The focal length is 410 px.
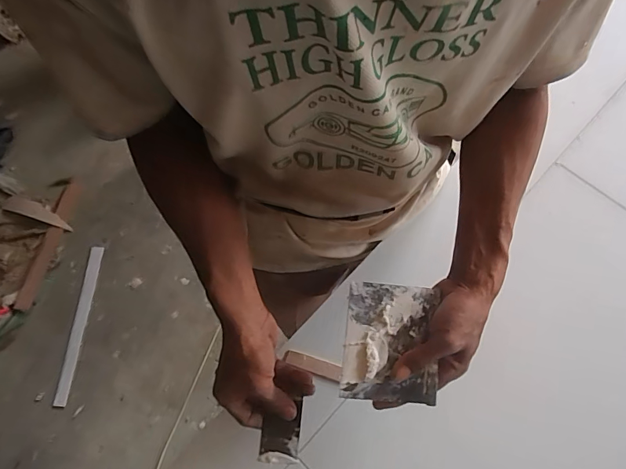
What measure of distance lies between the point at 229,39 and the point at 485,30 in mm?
179

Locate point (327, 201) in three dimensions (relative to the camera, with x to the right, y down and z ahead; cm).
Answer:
(1.8, -3.7, 44.9)

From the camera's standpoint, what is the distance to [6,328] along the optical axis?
5.126 feet

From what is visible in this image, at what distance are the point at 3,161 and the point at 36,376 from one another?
882mm

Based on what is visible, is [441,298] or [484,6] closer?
[484,6]

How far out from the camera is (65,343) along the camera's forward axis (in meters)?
1.499

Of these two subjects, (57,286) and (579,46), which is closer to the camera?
(579,46)

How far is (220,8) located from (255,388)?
0.355 metres

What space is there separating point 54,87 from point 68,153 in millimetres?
361

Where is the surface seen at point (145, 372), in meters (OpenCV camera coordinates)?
(-0.562, 0.470, 1.442)

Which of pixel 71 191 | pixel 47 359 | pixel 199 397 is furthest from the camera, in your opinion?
pixel 71 191

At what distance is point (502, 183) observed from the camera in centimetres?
41.3

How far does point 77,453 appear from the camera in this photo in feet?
4.592

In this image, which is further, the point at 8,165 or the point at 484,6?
the point at 8,165

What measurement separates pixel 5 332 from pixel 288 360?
1.459 metres

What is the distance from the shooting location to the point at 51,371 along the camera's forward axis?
1.480 meters

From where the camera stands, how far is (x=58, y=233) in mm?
1668

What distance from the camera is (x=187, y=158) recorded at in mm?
431

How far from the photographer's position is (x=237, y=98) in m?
0.292

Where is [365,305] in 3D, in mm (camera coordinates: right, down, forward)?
(57, 76, 428)

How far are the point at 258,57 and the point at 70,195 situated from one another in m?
1.683

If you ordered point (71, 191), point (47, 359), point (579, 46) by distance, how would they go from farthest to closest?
point (71, 191)
point (47, 359)
point (579, 46)

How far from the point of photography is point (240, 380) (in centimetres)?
43.9
